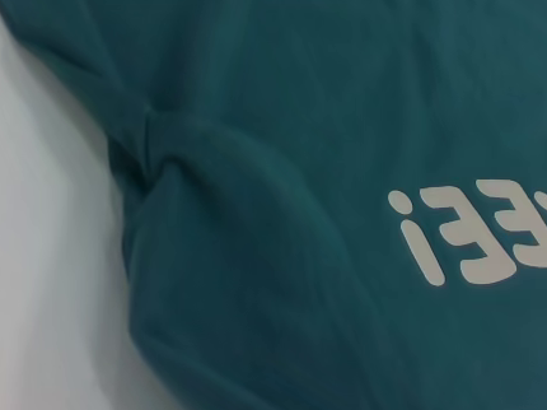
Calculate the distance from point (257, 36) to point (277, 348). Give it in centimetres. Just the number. 18.2
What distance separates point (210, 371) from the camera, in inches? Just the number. 10.5
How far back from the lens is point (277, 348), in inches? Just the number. 11.1
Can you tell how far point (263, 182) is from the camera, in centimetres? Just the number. 32.0
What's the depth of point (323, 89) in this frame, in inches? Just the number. 15.5
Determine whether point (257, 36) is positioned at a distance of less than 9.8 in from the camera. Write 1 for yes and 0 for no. 0
